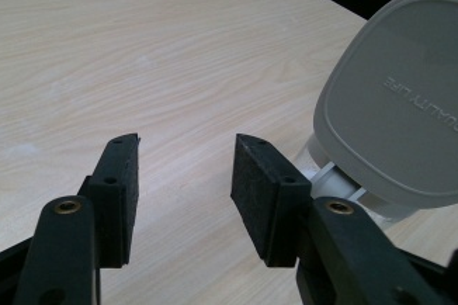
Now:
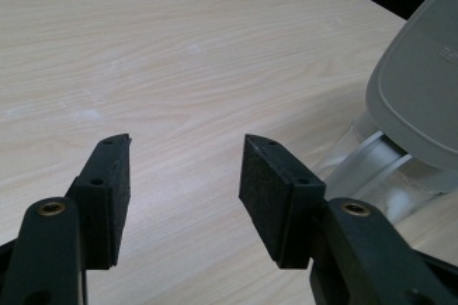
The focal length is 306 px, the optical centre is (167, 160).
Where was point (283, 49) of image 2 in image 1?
[237, 55]
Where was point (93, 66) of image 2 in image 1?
[30, 91]
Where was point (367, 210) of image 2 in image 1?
on the gripper
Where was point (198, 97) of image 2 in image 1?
[148, 117]
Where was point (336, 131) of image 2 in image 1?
[295, 142]
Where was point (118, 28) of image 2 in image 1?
[59, 44]
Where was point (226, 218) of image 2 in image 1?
[181, 257]
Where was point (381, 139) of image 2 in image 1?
[334, 171]
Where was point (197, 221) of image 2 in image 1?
[148, 265]
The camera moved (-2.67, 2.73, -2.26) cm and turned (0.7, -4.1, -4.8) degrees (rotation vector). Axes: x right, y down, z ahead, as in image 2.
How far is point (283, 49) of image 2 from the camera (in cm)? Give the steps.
Match in image 1: (237, 55)
Lens distortion: small
Without the rotation = (237, 55) rotated by (-0.7, 4.1, 4.8) degrees = (269, 64)
Shift in y = 64 - 49 = 15 px
Pixels from centre = 64 - 160 = -96 px
Depth = (focal length * move down - pixels from centre * move ahead) / shift = (306 * 2.73 - (-96) * (-2.26)) / 15 = (835.38 - 216.96) / 15 = 618.42 / 15 = 41.2 cm
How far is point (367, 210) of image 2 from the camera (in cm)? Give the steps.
Match in image 1: it moves with the camera, so can't triangulate
Estimated depth: about 7.2 cm
